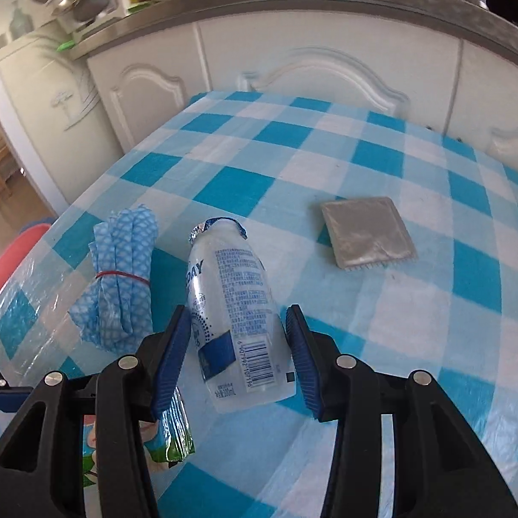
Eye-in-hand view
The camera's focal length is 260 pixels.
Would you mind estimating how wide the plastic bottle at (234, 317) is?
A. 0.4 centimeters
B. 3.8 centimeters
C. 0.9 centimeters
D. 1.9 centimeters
B
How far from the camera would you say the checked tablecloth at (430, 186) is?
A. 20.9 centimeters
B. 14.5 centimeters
A
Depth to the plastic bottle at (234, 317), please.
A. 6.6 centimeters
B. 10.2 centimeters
B
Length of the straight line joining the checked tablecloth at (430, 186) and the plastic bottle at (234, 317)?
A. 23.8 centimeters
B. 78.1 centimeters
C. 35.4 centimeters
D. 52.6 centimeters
A
